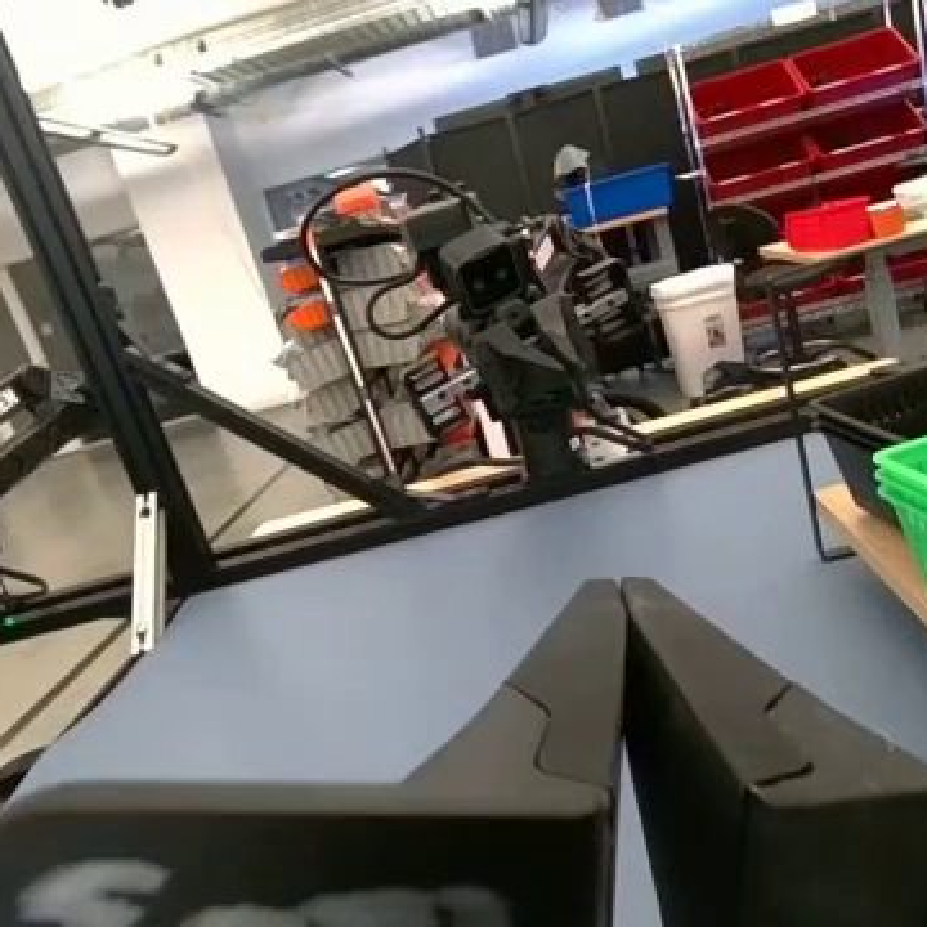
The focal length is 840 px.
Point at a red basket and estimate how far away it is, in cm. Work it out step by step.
Location: (830, 227)
Opposite edges: (785, 234), (867, 220)
Size in the image = √((867 − 785)² + (234 − 220)²) = 83 px
Physical size ≈ 24.9 cm
Distance = focal length × physical size / size in the image = 840 × 24.9 / 83 = 252.0 cm
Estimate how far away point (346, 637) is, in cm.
62.6
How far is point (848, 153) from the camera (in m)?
3.607
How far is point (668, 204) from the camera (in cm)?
374.1
